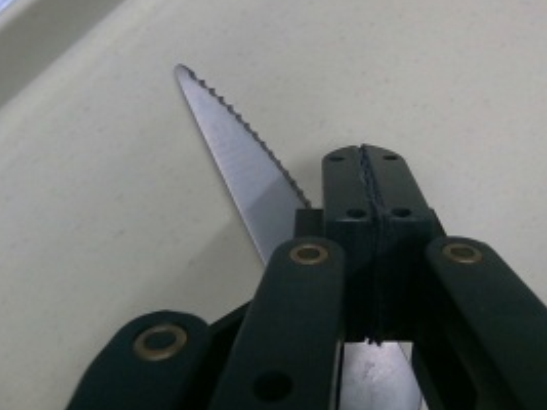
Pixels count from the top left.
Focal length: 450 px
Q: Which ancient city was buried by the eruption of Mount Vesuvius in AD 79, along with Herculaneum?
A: Pompeii
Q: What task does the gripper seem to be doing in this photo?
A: Reaching for or handling a knife
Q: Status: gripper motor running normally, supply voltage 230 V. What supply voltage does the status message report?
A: 230 V
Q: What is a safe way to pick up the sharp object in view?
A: Hold the handle and avoid the cutting edge
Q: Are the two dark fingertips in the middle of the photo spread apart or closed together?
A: The fingertips are closed together.
Q: Distance, the surface at (302, 259) to the serrated knife located at (236, 162), in cm? No need to be exact.
A: 4 cm
